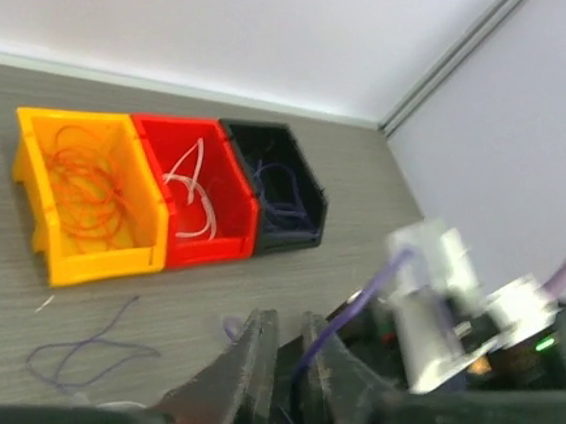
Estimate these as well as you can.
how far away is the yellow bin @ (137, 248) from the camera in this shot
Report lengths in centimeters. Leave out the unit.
54.4
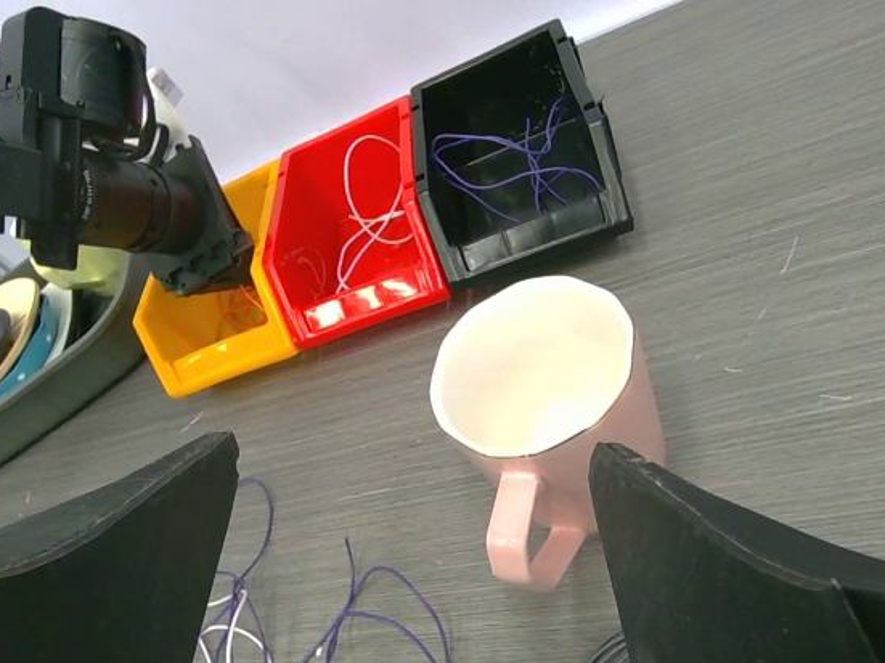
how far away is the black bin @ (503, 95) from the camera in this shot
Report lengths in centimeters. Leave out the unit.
48.0
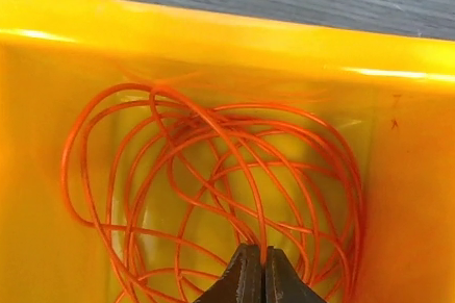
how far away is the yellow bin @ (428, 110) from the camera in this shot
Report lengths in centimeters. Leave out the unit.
10.5
